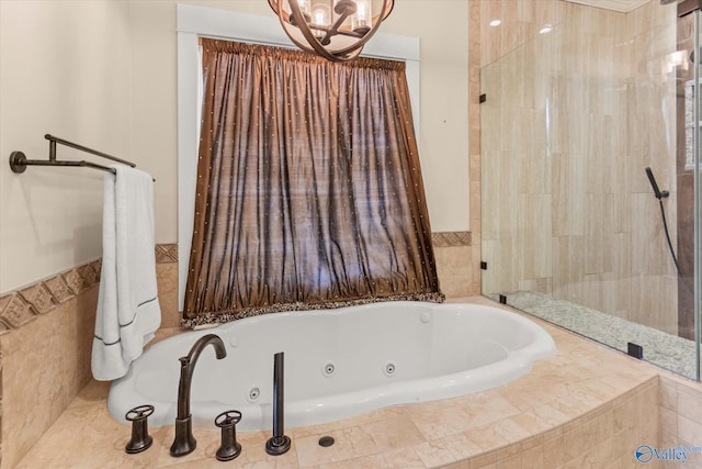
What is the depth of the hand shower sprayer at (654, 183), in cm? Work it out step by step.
Endpoints: (645, 167), (668, 197)
True size ≈ 20.7 cm
Size in the image = √((668 − 645)² + (197 − 167)²) = 38 px
Focal length ≈ 340 px
Depth = focal length × true size ÷ size in the image = 340 × 20.7 ÷ 38 = 185.2 cm
